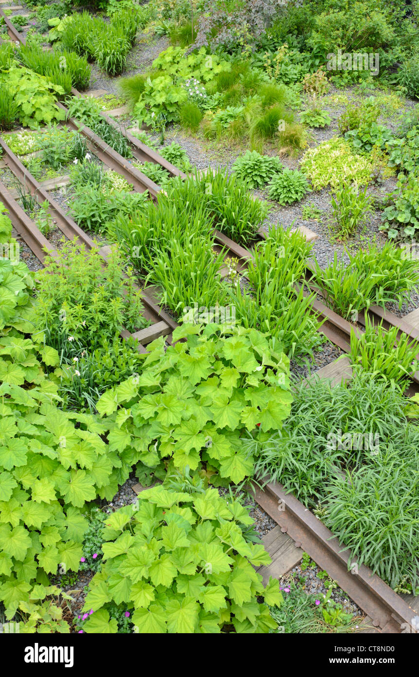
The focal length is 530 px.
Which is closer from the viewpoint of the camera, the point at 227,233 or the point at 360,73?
the point at 227,233

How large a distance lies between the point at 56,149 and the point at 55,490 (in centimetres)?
530

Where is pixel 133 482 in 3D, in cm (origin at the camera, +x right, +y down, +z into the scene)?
(-61, 116, 426)

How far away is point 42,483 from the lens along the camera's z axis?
3.60m

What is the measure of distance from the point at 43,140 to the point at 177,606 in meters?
6.58

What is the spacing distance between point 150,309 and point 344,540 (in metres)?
2.95

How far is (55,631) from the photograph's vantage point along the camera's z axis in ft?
10.8

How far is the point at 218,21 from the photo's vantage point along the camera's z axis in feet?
30.6

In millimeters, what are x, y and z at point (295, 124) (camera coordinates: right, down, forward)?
(1268, -3142, 7785)

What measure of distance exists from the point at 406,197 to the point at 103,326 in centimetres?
388

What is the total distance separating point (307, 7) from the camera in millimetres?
9719

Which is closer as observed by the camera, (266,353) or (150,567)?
(150,567)

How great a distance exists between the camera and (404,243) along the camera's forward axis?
624cm

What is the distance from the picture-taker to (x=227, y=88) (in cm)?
882

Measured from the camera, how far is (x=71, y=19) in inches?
408

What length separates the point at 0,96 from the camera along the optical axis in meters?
7.92

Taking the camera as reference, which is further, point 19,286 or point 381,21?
point 381,21

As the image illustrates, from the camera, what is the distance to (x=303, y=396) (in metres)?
4.49

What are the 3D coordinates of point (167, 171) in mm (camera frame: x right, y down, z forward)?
(-584, -2298, 7289)

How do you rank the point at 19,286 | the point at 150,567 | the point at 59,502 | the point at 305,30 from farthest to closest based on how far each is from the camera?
the point at 305,30 → the point at 19,286 → the point at 59,502 → the point at 150,567

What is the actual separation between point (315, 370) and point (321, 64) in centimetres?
679

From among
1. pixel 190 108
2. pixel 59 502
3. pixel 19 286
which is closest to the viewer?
pixel 59 502

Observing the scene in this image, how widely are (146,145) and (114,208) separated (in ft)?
5.91
